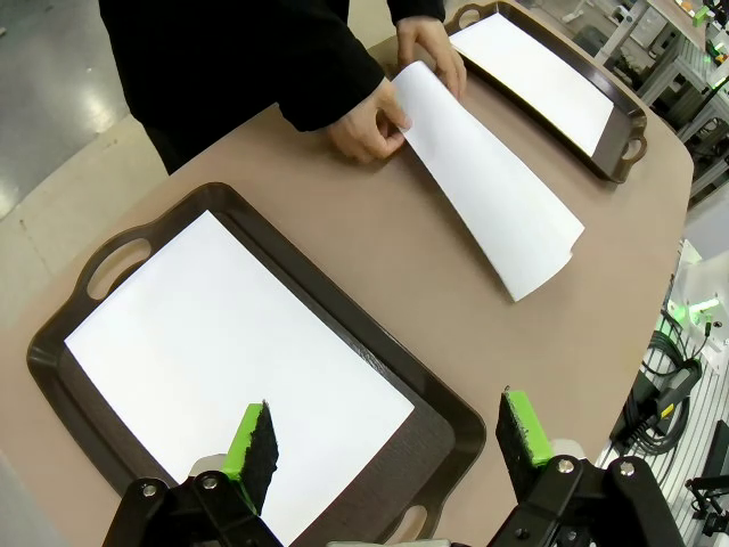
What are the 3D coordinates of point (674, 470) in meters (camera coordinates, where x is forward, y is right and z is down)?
(0.570, 0.603, 0.371)

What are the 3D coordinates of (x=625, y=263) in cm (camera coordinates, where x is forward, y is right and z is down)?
(51.8, 38.3, -2.2)

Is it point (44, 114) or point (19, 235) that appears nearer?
point (19, 235)

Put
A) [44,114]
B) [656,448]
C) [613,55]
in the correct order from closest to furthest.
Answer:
[656,448] → [44,114] → [613,55]

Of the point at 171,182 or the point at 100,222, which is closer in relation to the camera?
the point at 171,182

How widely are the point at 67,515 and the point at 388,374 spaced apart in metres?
0.36

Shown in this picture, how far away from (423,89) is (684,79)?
117.63 inches

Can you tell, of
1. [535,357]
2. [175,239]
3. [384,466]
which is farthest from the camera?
[535,357]

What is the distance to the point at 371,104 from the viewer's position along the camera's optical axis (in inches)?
16.48

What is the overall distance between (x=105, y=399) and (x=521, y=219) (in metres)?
0.47

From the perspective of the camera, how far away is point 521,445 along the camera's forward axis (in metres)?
0.11

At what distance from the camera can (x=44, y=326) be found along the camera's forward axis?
0.32 m

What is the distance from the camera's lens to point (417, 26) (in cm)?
48.1

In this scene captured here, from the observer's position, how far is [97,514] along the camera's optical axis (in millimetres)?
290

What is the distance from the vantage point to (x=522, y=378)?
42.4cm

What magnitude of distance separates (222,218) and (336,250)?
0.13 metres

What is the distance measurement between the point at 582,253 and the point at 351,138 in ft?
1.12

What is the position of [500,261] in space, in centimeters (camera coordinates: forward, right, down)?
(44.3, 15.3, -1.9)

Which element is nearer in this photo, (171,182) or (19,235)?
(171,182)

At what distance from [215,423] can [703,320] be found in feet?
2.98

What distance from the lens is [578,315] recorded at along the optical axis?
469 millimetres

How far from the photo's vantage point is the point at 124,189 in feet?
4.40

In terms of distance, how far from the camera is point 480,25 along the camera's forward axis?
25.62 inches
